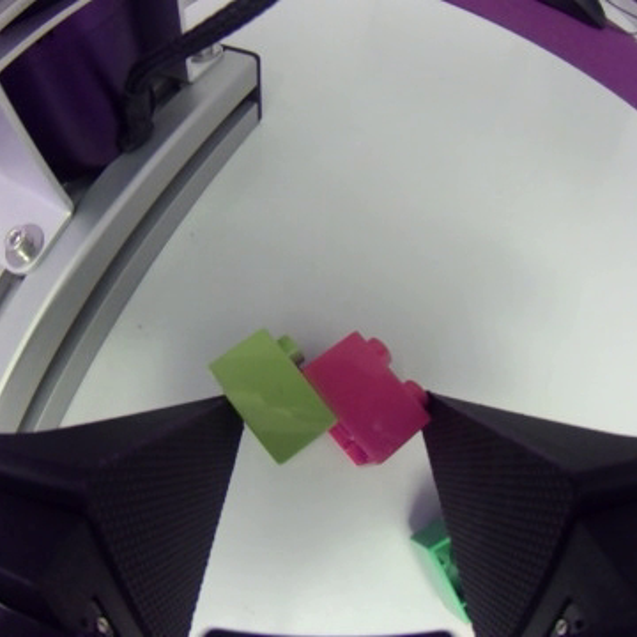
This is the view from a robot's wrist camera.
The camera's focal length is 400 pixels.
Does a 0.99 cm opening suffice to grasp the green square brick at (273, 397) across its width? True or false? false
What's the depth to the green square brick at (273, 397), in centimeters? The camera is 11.0 cm from the green square brick at (273, 397).
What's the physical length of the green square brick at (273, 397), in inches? About 1.4 in.
